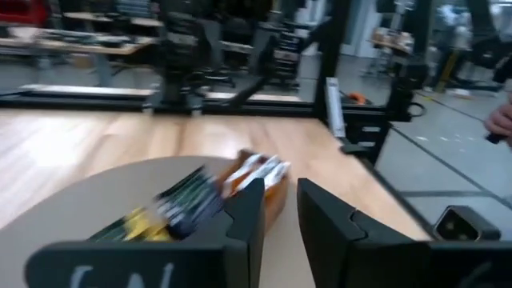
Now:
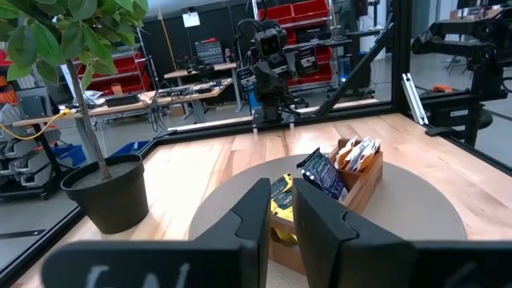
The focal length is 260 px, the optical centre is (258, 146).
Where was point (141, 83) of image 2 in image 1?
[30, 15]
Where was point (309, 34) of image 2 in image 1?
[246, 9]
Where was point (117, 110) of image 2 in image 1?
out of view
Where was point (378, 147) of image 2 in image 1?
[285, 173]
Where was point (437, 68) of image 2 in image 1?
[354, 74]
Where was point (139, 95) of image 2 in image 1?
[15, 29]
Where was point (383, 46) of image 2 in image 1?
[315, 42]
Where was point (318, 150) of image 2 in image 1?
[200, 169]
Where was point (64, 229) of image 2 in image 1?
out of view
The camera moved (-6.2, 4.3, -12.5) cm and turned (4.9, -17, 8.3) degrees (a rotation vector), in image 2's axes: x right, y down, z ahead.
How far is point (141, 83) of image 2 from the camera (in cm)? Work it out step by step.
In image 1: (30, 15)
Lens distortion: small
Corrected for the turn = (30, 15) rotated by (-4.9, 17, -8.3) degrees = (134, 84)
Parallax in x = 134 - 141 = -7 px, too small to triangulate
Depth by eye ≈ 424.1 cm
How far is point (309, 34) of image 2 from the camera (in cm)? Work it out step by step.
In image 1: (246, 9)
Lens distortion: small
Corrected for the turn = (246, 9) rotated by (-4.9, 17, -8.3) degrees = (305, 31)
Parallax in x = 305 - 309 = -4 px, too small to triangulate
Depth by eye ≈ 410.0 cm
